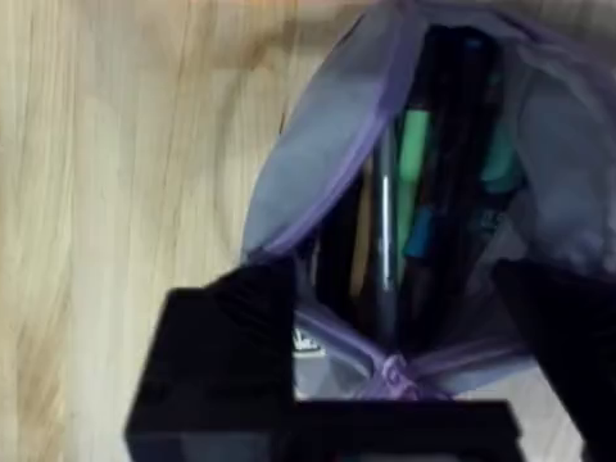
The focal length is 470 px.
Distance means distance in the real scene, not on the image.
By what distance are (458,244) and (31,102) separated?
27.6 centimetres

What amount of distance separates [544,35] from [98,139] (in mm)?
248

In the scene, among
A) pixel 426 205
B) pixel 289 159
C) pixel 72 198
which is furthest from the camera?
pixel 72 198

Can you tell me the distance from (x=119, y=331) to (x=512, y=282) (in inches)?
10.06

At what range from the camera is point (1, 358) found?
355 millimetres

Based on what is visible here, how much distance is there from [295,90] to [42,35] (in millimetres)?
167

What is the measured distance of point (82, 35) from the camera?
278 millimetres

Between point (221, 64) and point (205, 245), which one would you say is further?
point (205, 245)

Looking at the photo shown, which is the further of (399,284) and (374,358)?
(399,284)

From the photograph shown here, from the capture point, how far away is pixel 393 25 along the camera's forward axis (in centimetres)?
17.3

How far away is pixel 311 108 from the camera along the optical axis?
18.3 centimetres

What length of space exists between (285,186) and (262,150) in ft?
0.292

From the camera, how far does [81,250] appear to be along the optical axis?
313mm

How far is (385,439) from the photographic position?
0.323ft

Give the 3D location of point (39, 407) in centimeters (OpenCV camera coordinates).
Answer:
(-21.1, 13.9, 35.7)

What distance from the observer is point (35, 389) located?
0.354 m

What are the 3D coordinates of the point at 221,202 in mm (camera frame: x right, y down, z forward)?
(-52, -17, 280)

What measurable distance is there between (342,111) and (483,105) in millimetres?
65

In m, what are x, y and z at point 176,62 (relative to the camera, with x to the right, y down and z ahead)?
(-0.076, -0.097, 0.267)

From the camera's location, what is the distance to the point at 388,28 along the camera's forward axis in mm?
175

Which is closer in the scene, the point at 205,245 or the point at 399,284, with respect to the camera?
the point at 399,284

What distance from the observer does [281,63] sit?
0.253m

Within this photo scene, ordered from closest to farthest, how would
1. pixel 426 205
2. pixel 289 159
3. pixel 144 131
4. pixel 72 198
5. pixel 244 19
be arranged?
pixel 289 159 → pixel 426 205 → pixel 244 19 → pixel 144 131 → pixel 72 198
